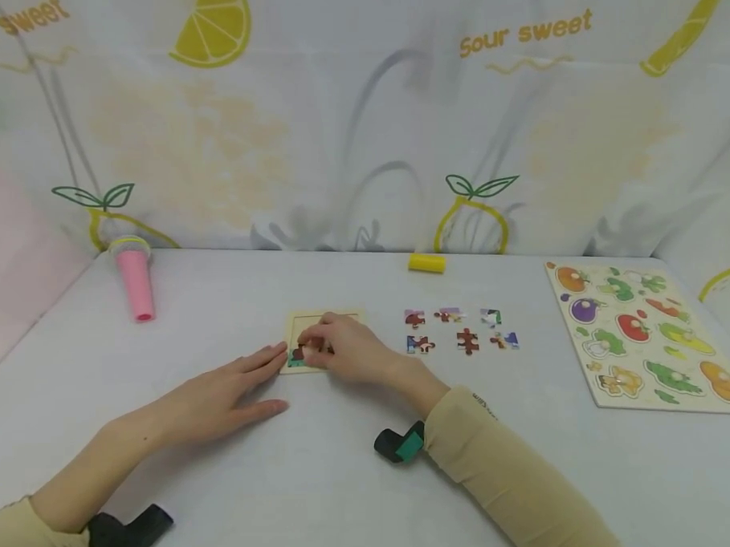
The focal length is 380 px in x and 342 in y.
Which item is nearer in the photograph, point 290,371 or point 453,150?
point 290,371

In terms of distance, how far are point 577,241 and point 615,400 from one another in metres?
0.324

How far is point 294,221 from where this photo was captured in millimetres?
623

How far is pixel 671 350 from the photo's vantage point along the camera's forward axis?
1.540 ft

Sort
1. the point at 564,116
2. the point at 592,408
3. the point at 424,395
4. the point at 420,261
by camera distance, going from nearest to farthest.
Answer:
the point at 424,395
the point at 592,408
the point at 564,116
the point at 420,261

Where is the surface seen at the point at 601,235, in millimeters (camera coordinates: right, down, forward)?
(421, -76, 621)

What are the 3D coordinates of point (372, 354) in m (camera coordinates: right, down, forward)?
(0.009, 0.098, 0.419)

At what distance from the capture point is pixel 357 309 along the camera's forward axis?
561 millimetres

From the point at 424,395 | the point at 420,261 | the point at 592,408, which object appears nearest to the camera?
the point at 424,395

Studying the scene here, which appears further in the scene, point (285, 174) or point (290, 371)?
point (285, 174)

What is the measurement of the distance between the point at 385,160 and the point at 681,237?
20.57 inches

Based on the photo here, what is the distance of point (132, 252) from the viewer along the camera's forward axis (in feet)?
1.960

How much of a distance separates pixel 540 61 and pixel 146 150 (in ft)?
1.705

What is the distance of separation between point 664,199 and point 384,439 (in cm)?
58.6

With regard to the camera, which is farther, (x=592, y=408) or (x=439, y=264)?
(x=439, y=264)

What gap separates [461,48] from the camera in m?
0.438

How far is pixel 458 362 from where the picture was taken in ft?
1.598

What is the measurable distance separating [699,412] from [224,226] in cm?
71.1

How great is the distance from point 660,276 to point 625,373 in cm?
24.5

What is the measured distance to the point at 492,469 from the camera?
0.326 metres

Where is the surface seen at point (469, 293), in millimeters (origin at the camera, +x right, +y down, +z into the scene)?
(165, 35, 578)

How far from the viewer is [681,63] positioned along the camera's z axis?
419mm

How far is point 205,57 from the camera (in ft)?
1.516
